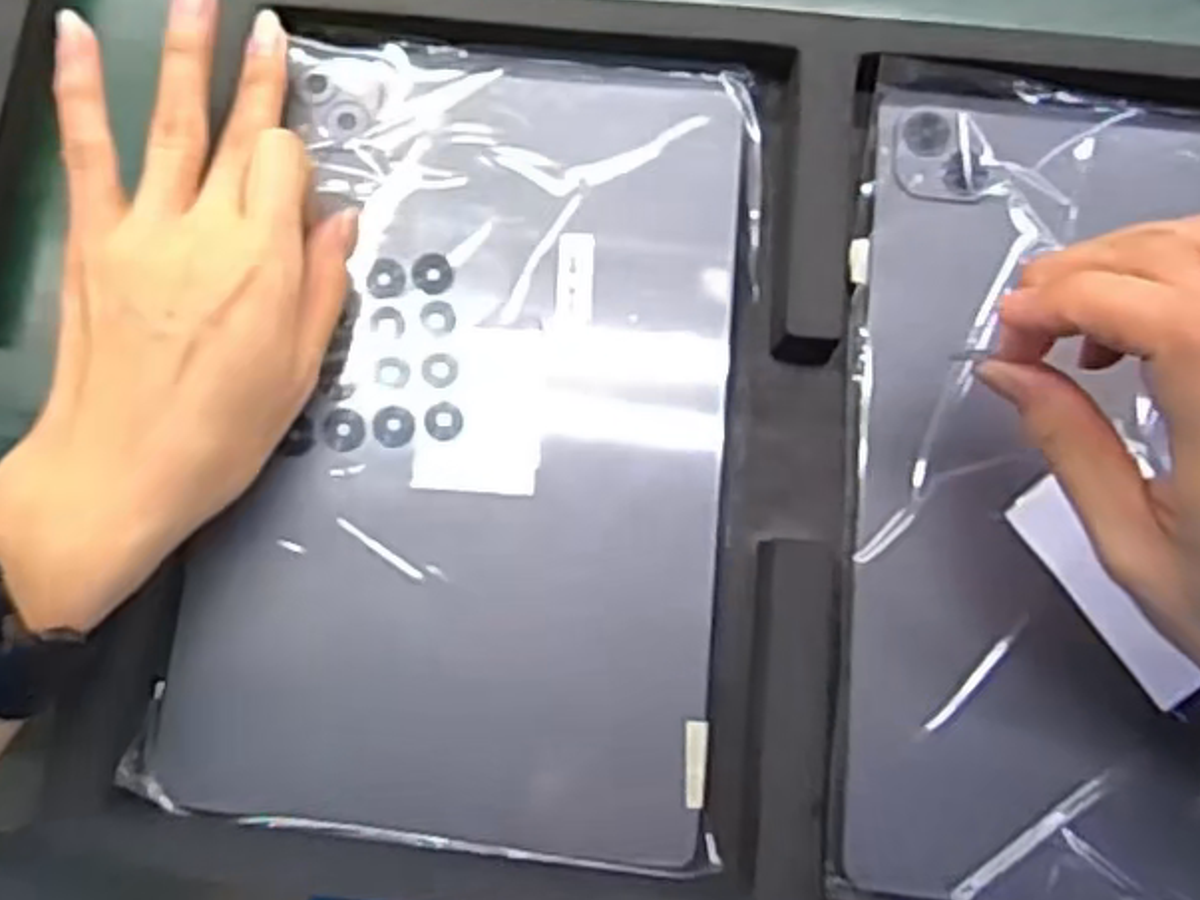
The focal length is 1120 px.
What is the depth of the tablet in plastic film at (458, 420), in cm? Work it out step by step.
Opposite edges: (490, 48), (406, 844)
Actual size ≈ 26.2 cm
Apparent size = √((490 - 406)² + (844 - 48)²) = 800 px
Distance from the camera = focal length × actual size / apparent size = 1120 × 26.2 / 800 = 36.7 cm
